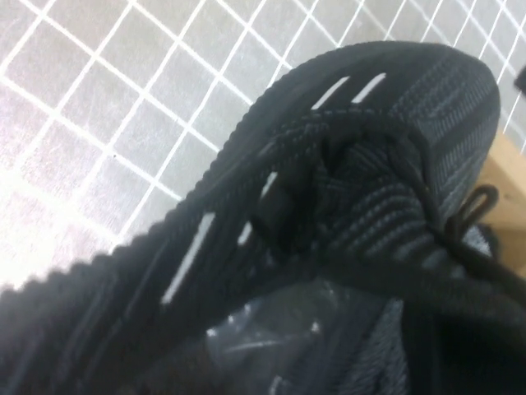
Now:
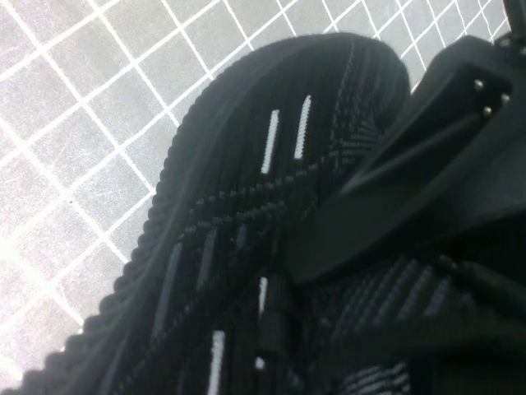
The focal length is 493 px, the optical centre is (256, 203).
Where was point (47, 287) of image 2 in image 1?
[117, 239]
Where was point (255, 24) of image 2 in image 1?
out of view
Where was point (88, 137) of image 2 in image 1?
[111, 90]
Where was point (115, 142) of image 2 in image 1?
[138, 88]
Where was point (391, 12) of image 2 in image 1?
out of view
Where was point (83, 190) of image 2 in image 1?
[122, 142]
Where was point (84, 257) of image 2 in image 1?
[142, 204]
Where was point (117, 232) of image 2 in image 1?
[166, 174]
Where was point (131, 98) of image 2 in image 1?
[140, 39]
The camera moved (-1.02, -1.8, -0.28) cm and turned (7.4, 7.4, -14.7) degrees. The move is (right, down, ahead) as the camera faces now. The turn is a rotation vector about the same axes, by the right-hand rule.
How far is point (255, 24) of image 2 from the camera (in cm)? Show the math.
In image 1: out of view, so can't triangulate
Depth ≈ 41.7 cm
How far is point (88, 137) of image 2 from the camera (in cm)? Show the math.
In image 1: (111, 90)
Lens distortion: small
Corrected for the turn = (111, 90) rotated by (-7.4, -7.4, 14.7) degrees = (71, 110)
Shift in y = 110 − 137 = -27 px
Pixels from centre = 110 − 203 = -93 px
Depth = (focal length × move down − pixels from centre × move ahead) ÷ shift = (493 × (-1.8) − (-93) × (-0.28)) ÷ (-27) = (-887.4 − 26.04) ÷ (-27) = -913.44 ÷ (-27) = 33.8 cm
